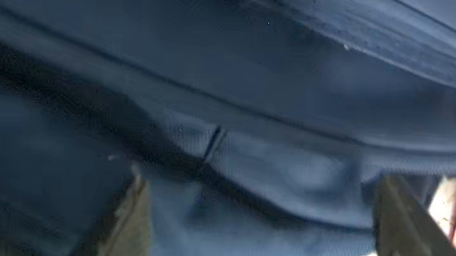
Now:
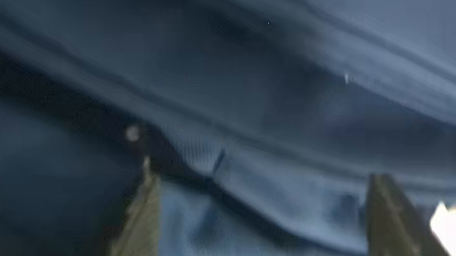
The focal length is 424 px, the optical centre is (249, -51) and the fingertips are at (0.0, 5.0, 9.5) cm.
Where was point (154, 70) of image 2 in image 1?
[140, 44]
